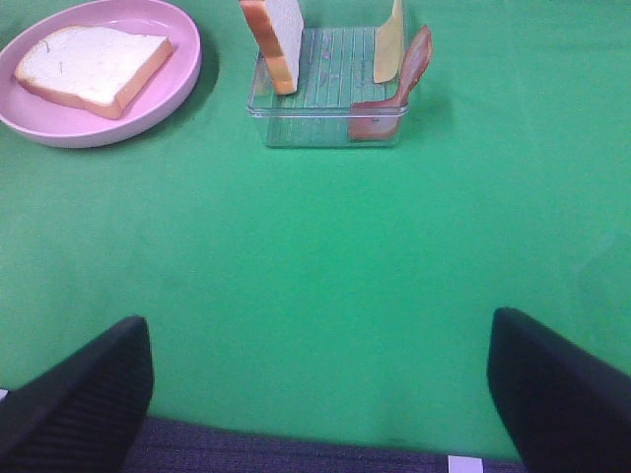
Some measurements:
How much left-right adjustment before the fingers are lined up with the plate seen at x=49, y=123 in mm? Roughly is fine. Left 242mm
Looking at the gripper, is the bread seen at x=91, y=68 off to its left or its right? Left
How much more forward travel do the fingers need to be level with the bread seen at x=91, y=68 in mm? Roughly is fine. Approximately 397mm
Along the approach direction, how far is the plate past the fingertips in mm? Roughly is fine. Approximately 372mm
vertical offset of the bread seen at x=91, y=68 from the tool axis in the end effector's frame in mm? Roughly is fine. Up 38mm
